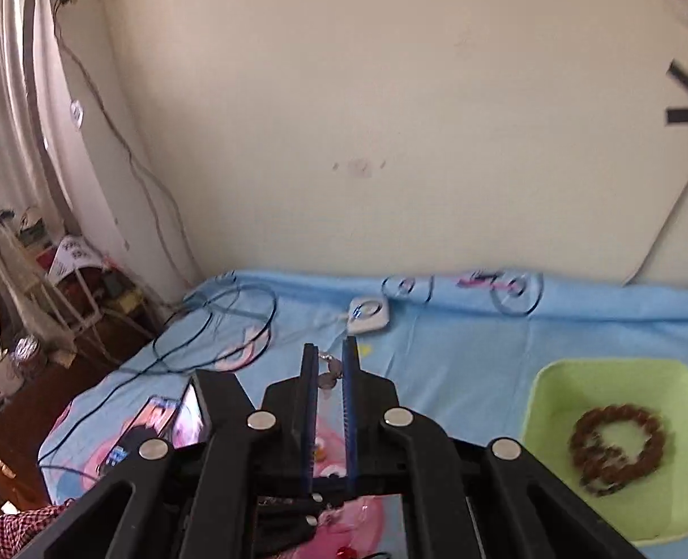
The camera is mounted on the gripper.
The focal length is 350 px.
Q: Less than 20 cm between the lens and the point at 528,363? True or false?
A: False
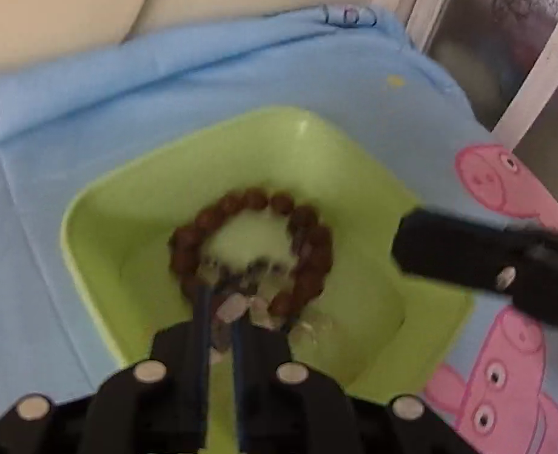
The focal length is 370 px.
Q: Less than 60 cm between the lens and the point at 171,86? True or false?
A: True
